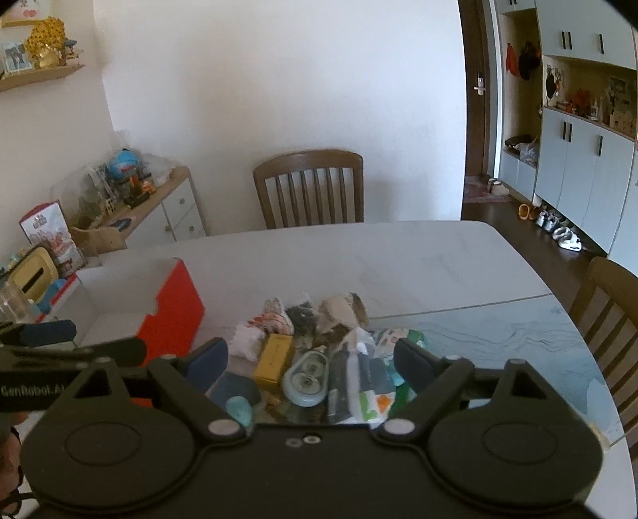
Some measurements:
<question>The pale blue-grey tape dispenser located at [306, 377]: how wide in meters? Number only.</question>
<answer>0.053</answer>
<question>How far is the teal eraser located at [239, 410] to the blue patterned mat located at [518, 339] in meters? Number only.</question>
<answer>0.382</answer>
<question>What's the distance from my viewpoint to the teal eraser located at [239, 410] in meters? Number only.</question>
<answer>0.303</answer>
<question>the white table located at [399, 264] or the blue patterned mat located at [518, 339] nearer to camera</question>
<answer>blue patterned mat</answer>
